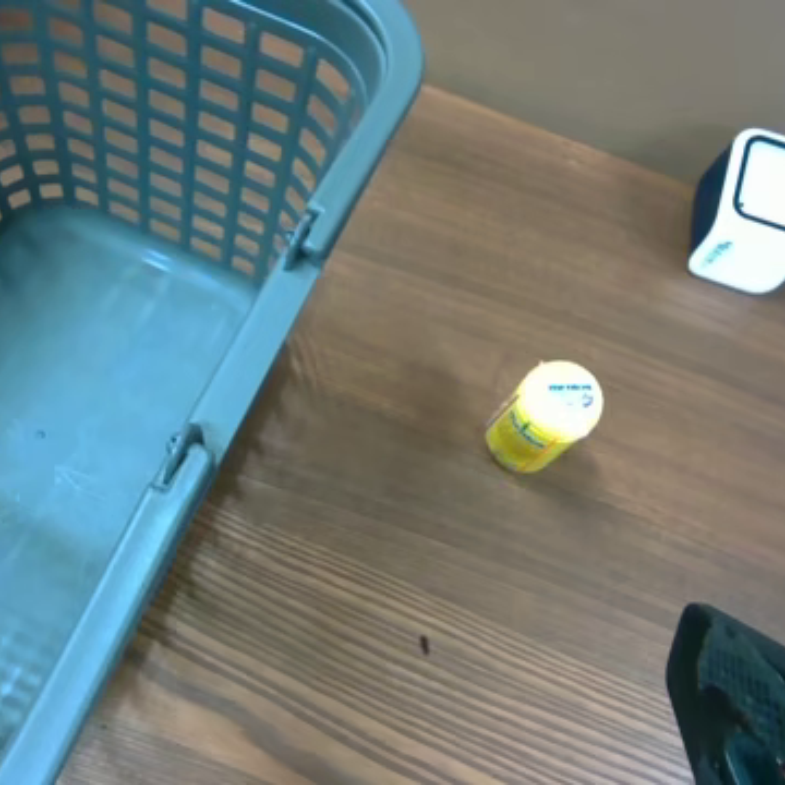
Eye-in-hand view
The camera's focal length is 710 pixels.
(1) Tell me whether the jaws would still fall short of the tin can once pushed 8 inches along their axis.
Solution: Yes
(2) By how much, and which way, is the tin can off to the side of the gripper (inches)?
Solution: 6.1 inches to the right
